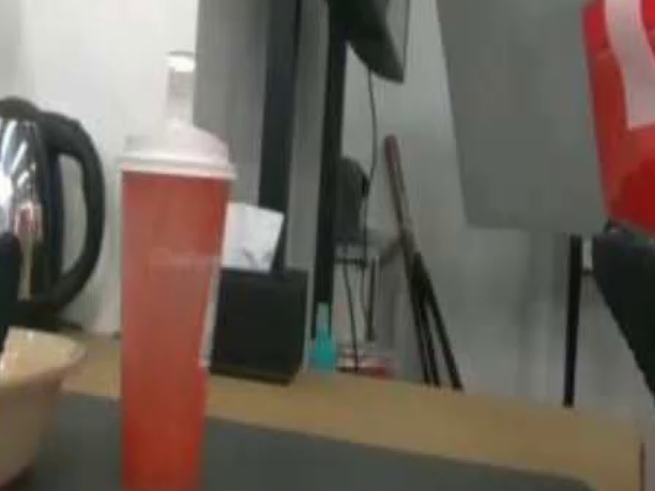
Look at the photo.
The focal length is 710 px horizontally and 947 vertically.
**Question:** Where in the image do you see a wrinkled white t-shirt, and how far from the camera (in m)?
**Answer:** This photo doesn't show any wrinkled white t-shirt.

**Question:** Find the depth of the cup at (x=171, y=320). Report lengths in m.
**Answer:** 0.48 m

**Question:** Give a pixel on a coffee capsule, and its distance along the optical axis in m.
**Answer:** I can't tell, because I don't see any coffee capsule.

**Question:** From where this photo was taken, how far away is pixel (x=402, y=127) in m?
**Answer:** 3.15 m

